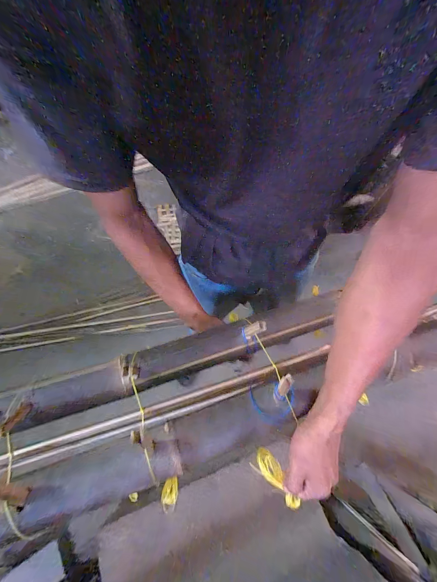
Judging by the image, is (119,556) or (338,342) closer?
(338,342)

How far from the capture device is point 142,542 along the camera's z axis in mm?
757

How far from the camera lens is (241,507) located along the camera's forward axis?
809mm

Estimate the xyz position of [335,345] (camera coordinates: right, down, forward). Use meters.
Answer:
(0.145, 0.067, 0.277)

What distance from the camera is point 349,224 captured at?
0.844ft

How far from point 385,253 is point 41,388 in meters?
0.447

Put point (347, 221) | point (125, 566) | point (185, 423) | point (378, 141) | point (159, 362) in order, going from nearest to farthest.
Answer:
point (378, 141) < point (347, 221) < point (185, 423) < point (159, 362) < point (125, 566)

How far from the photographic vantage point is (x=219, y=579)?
69.3 cm

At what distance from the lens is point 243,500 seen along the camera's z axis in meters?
0.819

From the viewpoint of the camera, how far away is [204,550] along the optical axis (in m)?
0.746

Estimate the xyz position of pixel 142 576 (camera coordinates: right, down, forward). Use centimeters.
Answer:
(-23.8, 90.2, 70.7)

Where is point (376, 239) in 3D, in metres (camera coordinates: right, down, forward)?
(0.164, -0.053, 0.232)

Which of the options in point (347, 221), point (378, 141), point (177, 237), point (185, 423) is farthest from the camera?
point (177, 237)

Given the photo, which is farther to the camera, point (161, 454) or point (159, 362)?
point (159, 362)

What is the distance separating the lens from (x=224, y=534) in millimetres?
770

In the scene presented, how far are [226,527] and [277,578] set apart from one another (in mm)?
192

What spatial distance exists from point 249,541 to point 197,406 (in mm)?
787

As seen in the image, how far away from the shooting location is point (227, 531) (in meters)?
0.773

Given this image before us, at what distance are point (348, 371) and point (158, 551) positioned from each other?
0.986 m

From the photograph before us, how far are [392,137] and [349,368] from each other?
234 mm

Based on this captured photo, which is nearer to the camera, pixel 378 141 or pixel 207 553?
pixel 378 141

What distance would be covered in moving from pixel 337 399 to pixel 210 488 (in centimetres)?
89.5

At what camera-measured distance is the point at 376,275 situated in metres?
0.235
